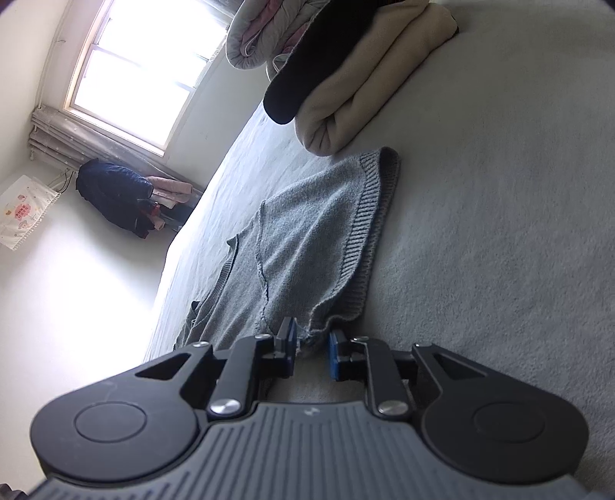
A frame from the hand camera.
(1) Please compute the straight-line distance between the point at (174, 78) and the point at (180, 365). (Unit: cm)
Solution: 273
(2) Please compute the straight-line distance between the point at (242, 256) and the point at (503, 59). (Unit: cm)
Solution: 37
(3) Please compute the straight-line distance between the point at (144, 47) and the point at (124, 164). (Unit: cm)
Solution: 115
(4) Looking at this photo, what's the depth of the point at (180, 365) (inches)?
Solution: 3
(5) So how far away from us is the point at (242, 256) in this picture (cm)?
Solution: 38
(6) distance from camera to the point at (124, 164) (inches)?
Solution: 88
